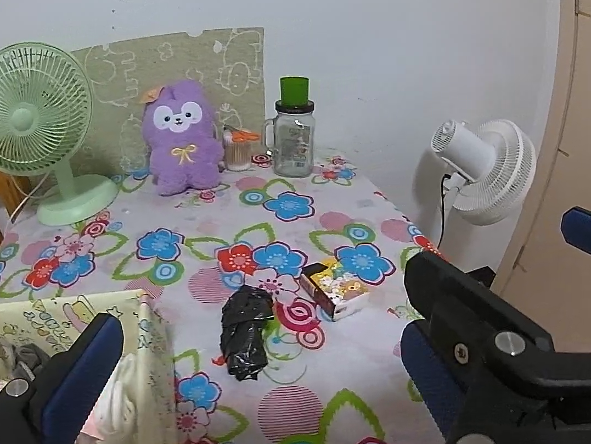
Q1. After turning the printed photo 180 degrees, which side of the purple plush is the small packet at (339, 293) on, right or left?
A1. left

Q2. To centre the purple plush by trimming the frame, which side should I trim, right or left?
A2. right

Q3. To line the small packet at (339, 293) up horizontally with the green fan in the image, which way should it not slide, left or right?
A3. right

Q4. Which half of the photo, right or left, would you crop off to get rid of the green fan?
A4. left

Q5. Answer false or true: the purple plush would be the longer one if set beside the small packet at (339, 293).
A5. true

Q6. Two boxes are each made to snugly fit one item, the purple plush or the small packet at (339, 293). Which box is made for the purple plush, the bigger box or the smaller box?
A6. the bigger box

